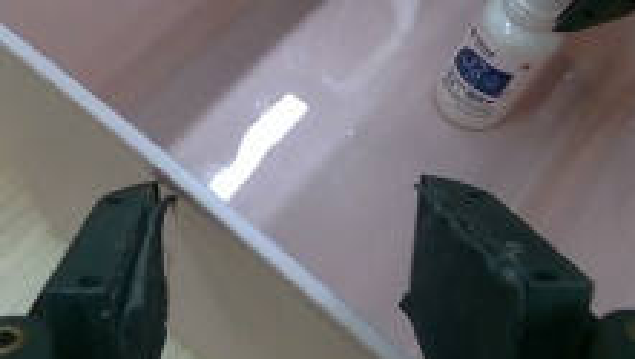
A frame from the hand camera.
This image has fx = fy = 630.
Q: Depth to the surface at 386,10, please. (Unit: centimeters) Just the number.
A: 28.9
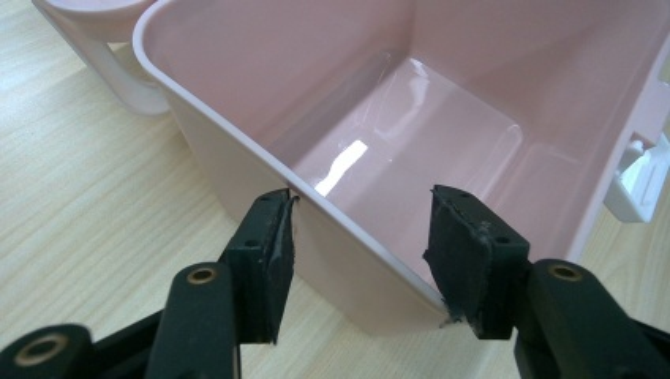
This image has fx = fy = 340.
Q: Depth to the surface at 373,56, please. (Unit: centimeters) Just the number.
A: 28.6
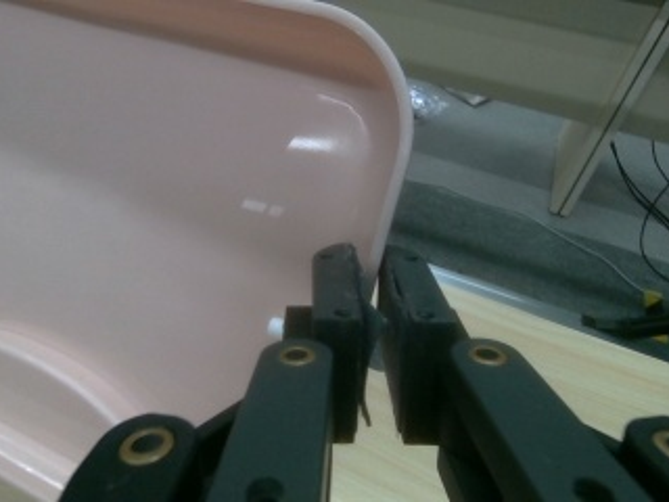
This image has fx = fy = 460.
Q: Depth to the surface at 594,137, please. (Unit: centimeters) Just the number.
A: 131.9
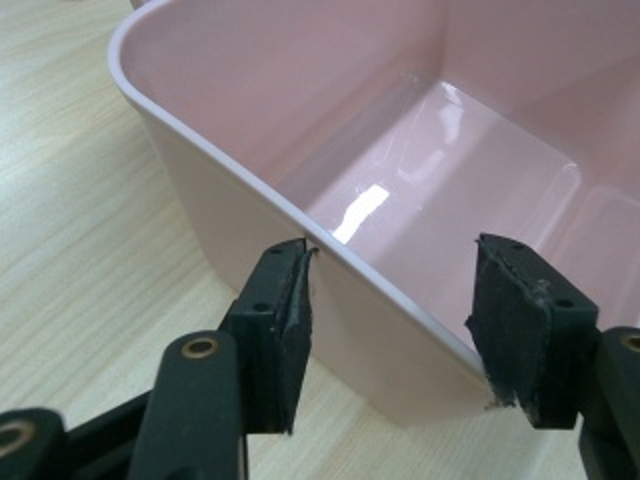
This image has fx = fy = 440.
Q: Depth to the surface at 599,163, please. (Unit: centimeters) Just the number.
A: 25.1
